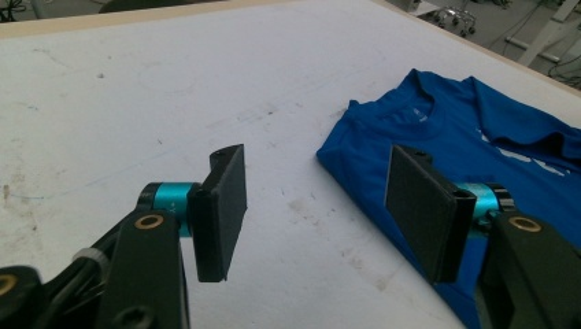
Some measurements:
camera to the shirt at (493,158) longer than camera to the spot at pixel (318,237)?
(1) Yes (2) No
1
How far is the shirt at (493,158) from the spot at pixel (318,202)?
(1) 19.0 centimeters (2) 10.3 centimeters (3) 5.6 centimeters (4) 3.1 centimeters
1
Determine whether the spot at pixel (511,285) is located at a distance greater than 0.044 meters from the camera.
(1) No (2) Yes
2
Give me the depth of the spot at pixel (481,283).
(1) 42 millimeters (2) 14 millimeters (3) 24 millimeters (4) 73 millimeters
4
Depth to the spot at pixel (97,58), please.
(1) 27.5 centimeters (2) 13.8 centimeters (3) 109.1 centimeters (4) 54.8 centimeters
1
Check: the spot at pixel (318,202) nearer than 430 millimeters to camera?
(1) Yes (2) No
1
